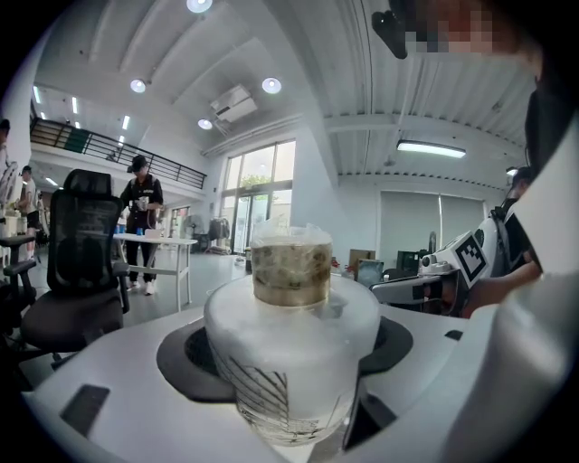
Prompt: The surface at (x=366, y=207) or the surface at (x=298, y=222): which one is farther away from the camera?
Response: the surface at (x=298, y=222)

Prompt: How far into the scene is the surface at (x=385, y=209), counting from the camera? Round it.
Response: 2.9 m

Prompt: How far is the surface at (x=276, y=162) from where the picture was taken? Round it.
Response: 4.6 m

